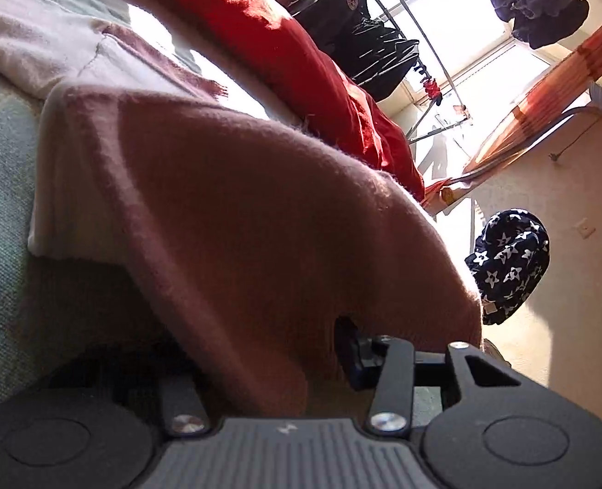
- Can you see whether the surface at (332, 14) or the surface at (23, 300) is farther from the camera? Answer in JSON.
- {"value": "surface at (332, 14)"}
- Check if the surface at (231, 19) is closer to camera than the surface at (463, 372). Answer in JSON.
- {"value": false}
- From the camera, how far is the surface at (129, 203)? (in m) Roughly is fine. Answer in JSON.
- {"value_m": 0.08}
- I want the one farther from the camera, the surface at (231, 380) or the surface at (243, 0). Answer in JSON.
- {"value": "surface at (243, 0)"}
